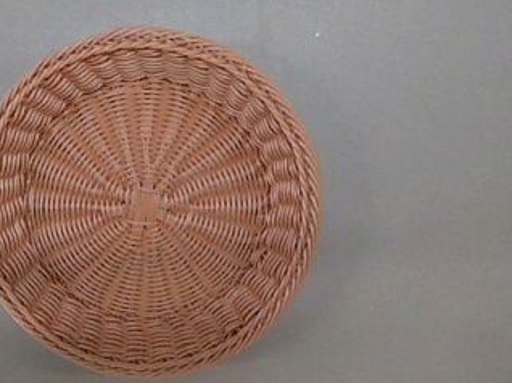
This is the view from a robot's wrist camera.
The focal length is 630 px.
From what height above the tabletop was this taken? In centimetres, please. 57.1cm
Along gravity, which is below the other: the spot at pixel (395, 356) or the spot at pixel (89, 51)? the spot at pixel (395, 356)
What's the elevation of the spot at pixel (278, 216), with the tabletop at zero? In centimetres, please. 2.9cm
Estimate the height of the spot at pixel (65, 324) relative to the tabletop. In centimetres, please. 3.6cm
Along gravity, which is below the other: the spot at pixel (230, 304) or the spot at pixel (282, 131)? the spot at pixel (230, 304)
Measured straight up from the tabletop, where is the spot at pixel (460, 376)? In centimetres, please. 0.0cm
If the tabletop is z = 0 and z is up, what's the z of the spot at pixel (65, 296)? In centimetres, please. 1.7cm
